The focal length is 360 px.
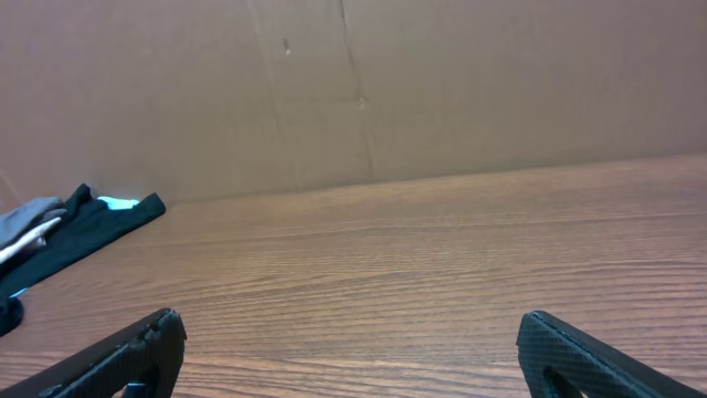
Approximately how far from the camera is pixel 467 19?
519 mm

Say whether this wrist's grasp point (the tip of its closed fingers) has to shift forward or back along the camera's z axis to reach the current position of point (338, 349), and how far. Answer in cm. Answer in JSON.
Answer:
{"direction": "forward", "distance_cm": 22.9}

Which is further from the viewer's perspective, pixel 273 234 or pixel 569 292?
pixel 273 234

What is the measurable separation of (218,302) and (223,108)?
1.183ft

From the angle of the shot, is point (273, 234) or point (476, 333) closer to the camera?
point (476, 333)

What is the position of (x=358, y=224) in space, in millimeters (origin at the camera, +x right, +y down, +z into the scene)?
(12, 40, 521)

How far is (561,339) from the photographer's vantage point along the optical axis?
0.251ft

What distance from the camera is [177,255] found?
537 mm

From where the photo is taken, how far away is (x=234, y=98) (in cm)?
62.3

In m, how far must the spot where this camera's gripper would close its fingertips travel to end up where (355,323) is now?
0.269

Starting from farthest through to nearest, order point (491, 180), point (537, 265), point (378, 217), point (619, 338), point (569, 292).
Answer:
point (491, 180) > point (378, 217) > point (537, 265) > point (569, 292) > point (619, 338)

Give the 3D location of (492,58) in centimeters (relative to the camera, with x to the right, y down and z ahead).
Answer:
(21.4, -21.1, 53.7)

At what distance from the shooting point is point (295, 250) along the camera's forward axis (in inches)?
19.27

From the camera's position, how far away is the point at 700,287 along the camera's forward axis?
313 millimetres

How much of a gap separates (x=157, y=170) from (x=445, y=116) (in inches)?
22.23

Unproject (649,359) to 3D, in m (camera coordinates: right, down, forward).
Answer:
(0.221, 0.120, 0.263)

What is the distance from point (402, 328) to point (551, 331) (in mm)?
269

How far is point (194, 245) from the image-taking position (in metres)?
0.556

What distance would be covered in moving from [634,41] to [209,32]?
0.637 metres

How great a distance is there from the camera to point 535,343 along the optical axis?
0.087 m

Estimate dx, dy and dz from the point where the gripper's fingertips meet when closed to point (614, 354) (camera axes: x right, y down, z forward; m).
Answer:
(0.050, -0.005, -0.028)

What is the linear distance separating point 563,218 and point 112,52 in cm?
75.6

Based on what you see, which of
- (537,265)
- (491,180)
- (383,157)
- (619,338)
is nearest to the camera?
(619,338)

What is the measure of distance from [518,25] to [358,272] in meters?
0.419

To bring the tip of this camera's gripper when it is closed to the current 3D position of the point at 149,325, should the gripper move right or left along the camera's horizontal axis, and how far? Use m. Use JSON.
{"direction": "left", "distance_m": 0.045}

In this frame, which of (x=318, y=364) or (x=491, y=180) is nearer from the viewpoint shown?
(x=318, y=364)

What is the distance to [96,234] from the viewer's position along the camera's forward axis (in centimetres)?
62.9
